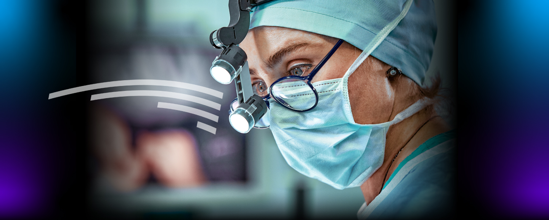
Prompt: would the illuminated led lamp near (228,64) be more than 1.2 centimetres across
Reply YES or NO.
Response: YES

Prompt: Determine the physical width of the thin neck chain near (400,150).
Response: 0.2 centimetres wide.

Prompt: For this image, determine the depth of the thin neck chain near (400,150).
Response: Roughly 38.9 centimetres.

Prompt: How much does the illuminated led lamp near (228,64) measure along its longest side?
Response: It's about 4.0 centimetres long.

